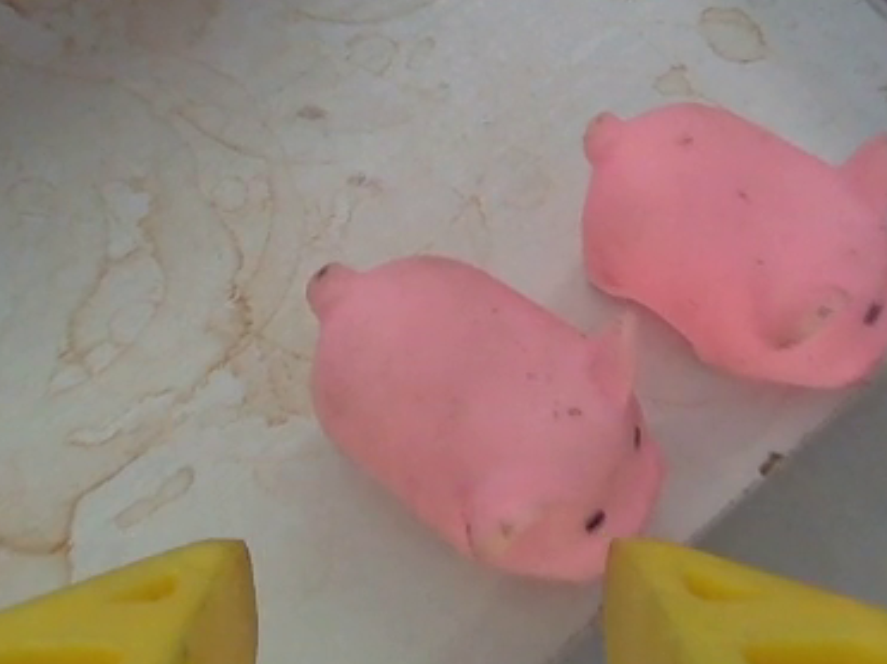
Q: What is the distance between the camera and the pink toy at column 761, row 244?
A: 4.6 inches
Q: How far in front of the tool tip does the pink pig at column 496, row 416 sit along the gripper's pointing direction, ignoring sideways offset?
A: 0.7 inches
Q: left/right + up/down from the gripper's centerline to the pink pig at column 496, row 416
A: right 0.3 inches, then up 0.3 inches
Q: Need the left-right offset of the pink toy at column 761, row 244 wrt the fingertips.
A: right 1.6 inches
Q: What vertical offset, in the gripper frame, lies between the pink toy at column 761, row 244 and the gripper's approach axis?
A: up 0.8 inches
